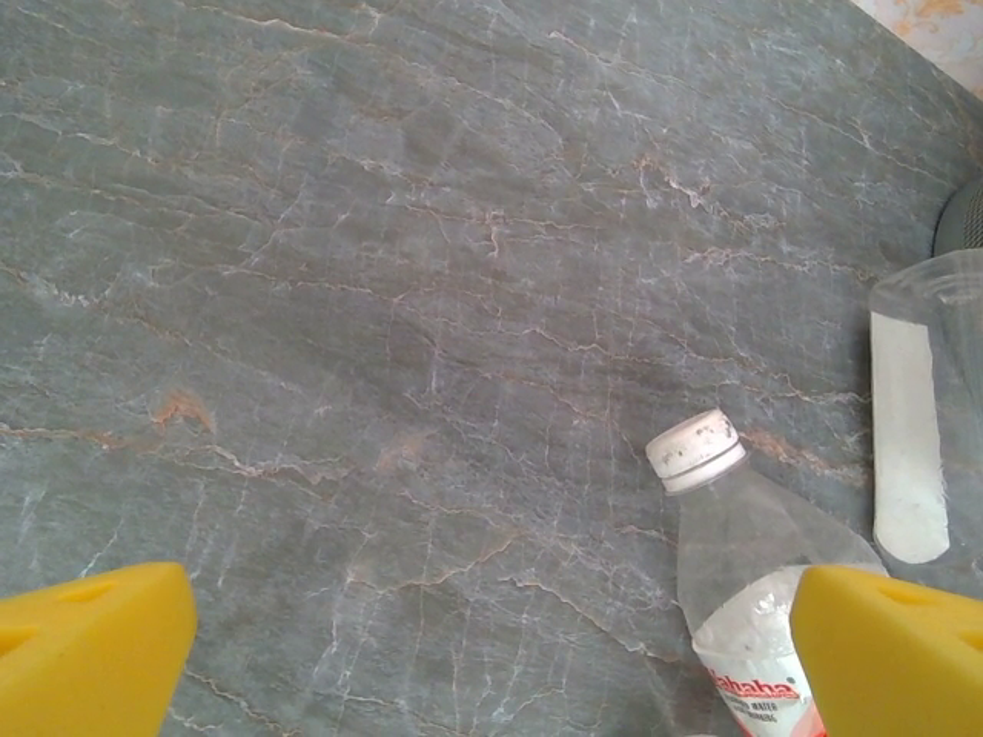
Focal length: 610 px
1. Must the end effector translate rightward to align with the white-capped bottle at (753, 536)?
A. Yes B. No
A
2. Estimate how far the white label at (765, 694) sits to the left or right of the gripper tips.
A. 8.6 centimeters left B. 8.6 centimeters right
B
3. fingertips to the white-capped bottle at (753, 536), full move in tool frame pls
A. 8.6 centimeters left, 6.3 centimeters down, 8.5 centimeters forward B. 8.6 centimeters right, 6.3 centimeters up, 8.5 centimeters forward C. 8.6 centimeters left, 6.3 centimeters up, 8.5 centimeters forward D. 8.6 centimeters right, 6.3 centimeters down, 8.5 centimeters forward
D
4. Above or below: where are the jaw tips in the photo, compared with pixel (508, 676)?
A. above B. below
A
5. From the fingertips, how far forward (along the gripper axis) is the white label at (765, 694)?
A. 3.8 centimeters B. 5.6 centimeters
B
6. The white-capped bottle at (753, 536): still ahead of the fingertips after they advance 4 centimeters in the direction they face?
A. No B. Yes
B
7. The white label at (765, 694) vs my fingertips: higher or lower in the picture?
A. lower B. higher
A
